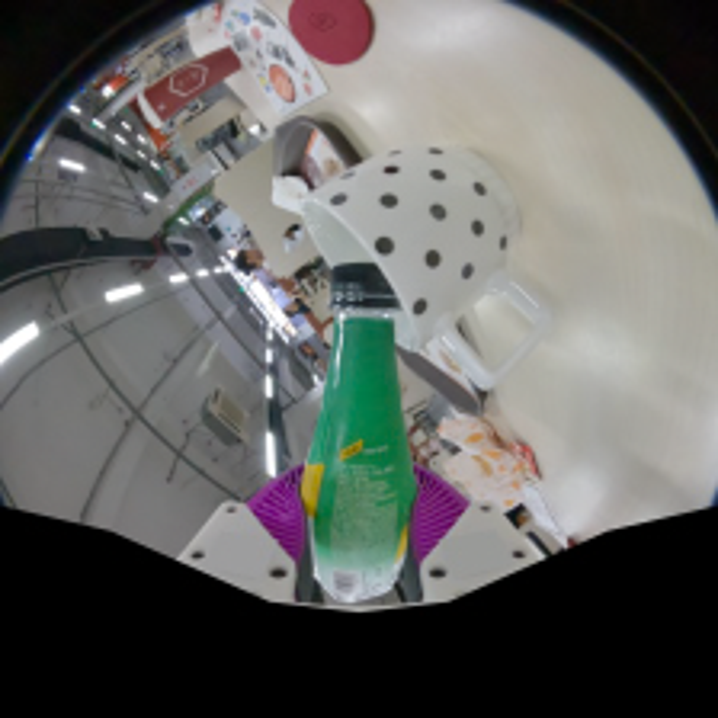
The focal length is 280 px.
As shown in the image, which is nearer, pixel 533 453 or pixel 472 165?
pixel 472 165

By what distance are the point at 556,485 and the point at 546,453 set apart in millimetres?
69

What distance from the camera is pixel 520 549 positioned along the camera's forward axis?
6.0 centimetres

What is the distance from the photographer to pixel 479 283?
0.365ft

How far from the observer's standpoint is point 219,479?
387.9cm

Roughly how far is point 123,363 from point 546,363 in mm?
4718

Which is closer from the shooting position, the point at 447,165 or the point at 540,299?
the point at 447,165

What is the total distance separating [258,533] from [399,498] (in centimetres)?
5.4

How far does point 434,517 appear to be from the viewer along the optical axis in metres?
0.088

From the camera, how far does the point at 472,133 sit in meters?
0.087

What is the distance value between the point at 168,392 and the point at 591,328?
16.685 ft

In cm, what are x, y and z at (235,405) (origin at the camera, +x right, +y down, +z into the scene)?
(-217.5, 83.2, 448.4)

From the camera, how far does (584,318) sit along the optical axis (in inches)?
4.16

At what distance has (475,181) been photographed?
3.71 inches

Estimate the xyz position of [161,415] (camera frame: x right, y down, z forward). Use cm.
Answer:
(-309.5, 89.5, 347.2)

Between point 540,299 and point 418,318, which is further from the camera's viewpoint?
point 540,299

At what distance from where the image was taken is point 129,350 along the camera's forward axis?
332.6cm
